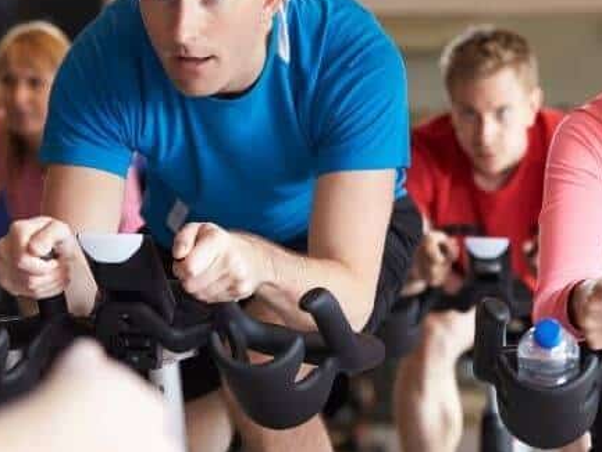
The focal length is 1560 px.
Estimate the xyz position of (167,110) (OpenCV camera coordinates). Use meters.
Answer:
(-0.21, -0.18, 2.48)

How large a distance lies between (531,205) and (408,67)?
4.63ft

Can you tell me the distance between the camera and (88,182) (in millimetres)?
2436

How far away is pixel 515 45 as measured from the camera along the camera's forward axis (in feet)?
12.0

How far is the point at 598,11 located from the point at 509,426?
2.75 metres

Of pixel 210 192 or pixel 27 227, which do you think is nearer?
pixel 27 227

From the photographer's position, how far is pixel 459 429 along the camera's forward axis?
3.65 m

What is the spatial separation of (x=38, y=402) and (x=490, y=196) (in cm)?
272

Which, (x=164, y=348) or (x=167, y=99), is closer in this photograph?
(x=164, y=348)

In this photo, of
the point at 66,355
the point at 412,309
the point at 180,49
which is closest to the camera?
the point at 66,355

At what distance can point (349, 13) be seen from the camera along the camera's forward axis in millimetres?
2539

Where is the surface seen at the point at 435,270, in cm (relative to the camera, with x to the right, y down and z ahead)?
(27, 9, 311)

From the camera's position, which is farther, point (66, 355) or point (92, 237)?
point (92, 237)

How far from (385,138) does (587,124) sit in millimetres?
304

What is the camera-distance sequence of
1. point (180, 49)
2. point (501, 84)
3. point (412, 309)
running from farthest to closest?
point (501, 84) > point (412, 309) > point (180, 49)

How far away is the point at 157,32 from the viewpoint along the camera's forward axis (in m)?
2.30

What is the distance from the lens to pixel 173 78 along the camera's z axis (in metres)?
2.35

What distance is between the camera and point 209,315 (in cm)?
194

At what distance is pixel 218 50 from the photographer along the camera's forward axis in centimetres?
228

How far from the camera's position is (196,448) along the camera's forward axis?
2.56 meters

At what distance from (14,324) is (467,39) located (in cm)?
194

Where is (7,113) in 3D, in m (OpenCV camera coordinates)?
(-0.79, -0.30, 4.25)

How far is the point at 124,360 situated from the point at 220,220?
25.1 inches
